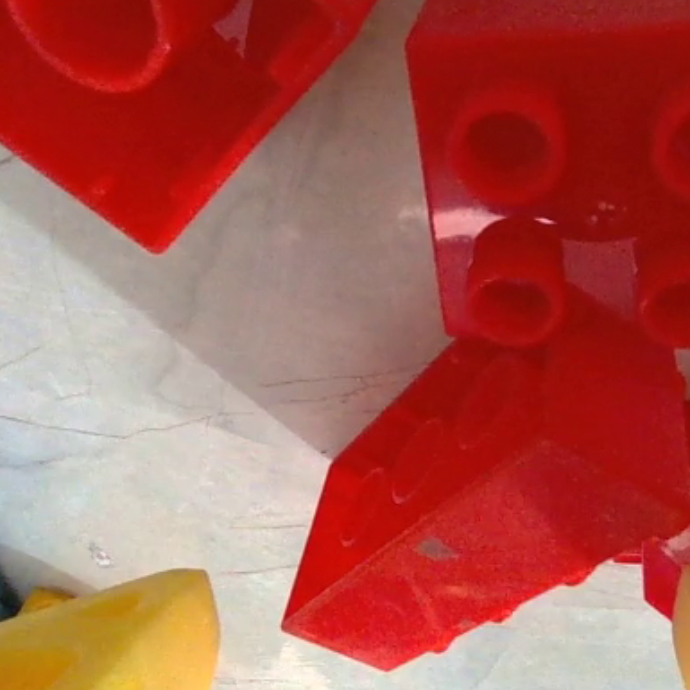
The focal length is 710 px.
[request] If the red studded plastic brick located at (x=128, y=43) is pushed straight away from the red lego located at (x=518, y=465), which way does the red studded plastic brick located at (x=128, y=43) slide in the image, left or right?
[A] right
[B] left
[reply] [B]
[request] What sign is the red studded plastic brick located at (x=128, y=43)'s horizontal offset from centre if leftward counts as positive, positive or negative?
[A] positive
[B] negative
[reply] [A]
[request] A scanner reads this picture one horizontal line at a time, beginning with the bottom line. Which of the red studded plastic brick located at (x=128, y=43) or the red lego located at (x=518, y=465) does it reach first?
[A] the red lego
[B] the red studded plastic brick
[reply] [A]
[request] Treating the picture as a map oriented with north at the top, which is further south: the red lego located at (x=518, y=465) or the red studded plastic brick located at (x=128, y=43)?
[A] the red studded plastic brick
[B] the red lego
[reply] [B]
